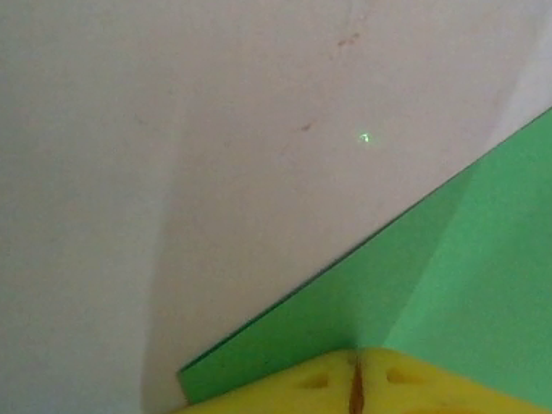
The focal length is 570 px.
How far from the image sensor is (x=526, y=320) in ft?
0.426

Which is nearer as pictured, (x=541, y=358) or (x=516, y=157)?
(x=516, y=157)

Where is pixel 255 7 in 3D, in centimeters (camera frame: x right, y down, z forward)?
(-0.2, -2.2, 6.1)

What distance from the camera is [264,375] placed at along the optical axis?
0.083 metres

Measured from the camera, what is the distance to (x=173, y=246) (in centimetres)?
6.5

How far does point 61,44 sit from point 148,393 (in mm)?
41

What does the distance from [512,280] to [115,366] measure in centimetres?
8.7

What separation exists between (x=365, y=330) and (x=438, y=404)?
0.023 meters

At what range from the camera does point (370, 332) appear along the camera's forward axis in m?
0.094

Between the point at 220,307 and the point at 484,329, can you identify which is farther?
the point at 484,329

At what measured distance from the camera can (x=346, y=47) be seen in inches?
2.77

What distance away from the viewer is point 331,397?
7.5 centimetres

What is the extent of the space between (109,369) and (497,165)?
0.073 meters

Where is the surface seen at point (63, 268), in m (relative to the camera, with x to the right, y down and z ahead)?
(-0.020, 0.006, 0.059)

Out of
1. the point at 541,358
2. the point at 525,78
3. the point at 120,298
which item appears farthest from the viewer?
the point at 541,358

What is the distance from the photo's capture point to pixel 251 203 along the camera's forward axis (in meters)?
0.070

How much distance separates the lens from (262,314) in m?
0.078

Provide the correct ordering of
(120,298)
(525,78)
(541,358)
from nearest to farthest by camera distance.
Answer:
(120,298), (525,78), (541,358)

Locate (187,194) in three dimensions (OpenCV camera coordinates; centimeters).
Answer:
(-0.9, -0.1, 6.4)

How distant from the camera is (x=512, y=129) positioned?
102mm

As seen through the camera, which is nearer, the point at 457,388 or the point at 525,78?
the point at 457,388

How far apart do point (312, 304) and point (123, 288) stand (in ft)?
0.095
